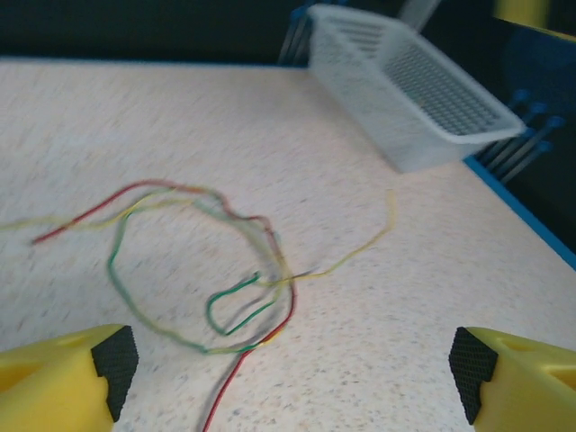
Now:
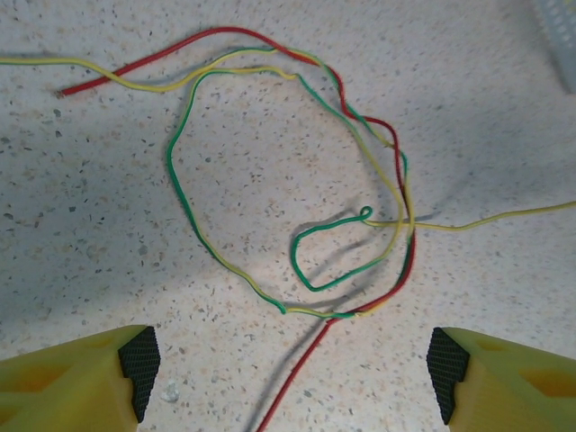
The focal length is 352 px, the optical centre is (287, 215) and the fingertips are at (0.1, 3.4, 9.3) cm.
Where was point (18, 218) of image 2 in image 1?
[5, 327]
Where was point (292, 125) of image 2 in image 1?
[196, 232]
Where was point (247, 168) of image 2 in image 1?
[167, 265]
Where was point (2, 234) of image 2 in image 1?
out of view
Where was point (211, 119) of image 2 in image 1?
[138, 239]
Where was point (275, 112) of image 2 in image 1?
[183, 226]
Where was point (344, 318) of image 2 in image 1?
[253, 349]
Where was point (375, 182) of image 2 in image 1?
[264, 257]
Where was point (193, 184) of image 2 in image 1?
[130, 282]
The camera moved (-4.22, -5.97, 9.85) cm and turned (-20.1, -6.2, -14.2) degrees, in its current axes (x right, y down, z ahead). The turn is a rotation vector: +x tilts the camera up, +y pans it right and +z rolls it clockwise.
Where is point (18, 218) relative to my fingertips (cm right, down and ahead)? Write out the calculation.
In image 1: (5, 327)
Lens distortion: small
With the camera's turn undone = (5, 327) rotated by (20.1, 6.2, 14.2) degrees = (64, 137)
Parallax in y = 137 - 218 = -81 px
Pixels from centre = 137 - 215 = -78 px
Depth = (focal length × move down - pixels from centre × move ahead) / parallax = (352 × (-5.97) - (-78) × 9.85) / (-81) = (-2101.44 - (-768.3)) / (-81) = -1333.14 / (-81) = 16.5 cm
Right of the camera ≈ -12.9 cm
Down from the camera ≈ 0.1 cm
Offset = (right, down, depth) - fingertips = (-12.9, 0.1, 16.5) - (0.1, 3.4, 9.3) = (-13.0, -3.3, 7.2) cm
Between the fingers? no
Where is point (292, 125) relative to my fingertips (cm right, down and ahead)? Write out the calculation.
In image 1: (196, 232)
Lens distortion: small
With the camera's turn undone = (196, 232) rotated by (20.1, 6.2, 14.2) degrees = (246, 88)
Parallax in x = 246 - 292 = -46 px
Pixels from centre = 246 - 287 = -41 px
Depth = (focal length × move right - pixels from centre × move ahead) / parallax = (352 × (-4.22) - (-41) × 9.85) / (-46) = (-1485.44 - (-403.85)) / (-46) = -1081.59 / (-46) = 23.5 cm
Right of the camera = (x - centre x) × depth / focal length = (292 - 287) × 23.5 / 352 = 0.3 cm
Down from the camera = (y - centre y) × depth / focal length = (125 - 215) × 23.5 / 352 = -6.0 cm
Offset = (right, down, depth) - fingertips = (0.3, -6.0, 23.5) - (0.1, 3.4, 9.3) = (0.2, -9.4, 14.2) cm
Between the fingers? no
